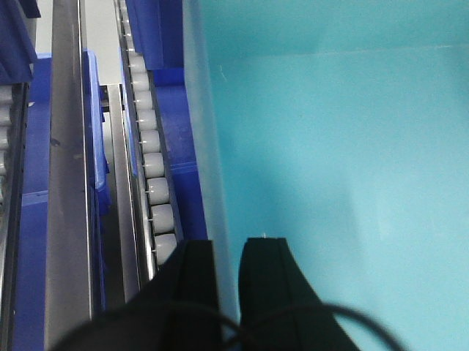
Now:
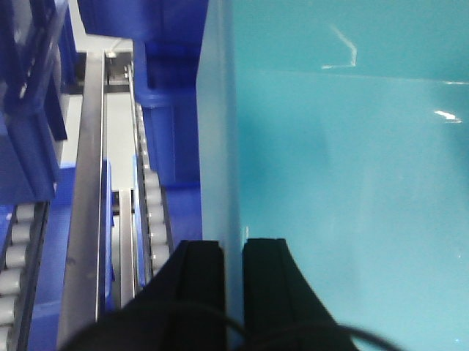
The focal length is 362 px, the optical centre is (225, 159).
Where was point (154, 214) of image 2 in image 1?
[142, 101]
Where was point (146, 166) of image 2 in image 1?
[131, 50]
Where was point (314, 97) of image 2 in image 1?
out of view
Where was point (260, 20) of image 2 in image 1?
out of view
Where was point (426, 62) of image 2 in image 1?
out of view
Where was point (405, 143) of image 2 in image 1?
out of view
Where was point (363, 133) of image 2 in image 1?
out of view
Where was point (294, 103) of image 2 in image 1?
out of view
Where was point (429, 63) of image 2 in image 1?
out of view
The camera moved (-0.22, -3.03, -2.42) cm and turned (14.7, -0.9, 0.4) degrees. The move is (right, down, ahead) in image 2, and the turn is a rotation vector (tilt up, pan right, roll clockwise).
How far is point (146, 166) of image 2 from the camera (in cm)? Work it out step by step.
Same point in image 1: (131, 50)
Lens distortion: small
Without the rotation = (131, 50) rotated by (-14.7, 0.9, -0.4) degrees = (140, 147)
Parallax in y = 147 - 166 = -19 px
Pixels from centre = 147 - 159 = -12 px
Depth = (focal length · move down - pixels from centre · move ahead) / parallax = (362 · (-3.03) - (-12) · (-2.42)) / (-19) = (-1096.86 - 29.04) / (-19) = -1125.9 / (-19) = 59.3 cm
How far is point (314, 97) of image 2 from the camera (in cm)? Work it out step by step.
Same point in image 1: out of view, so can't triangulate
Depth by eye ≈ 23.1 cm
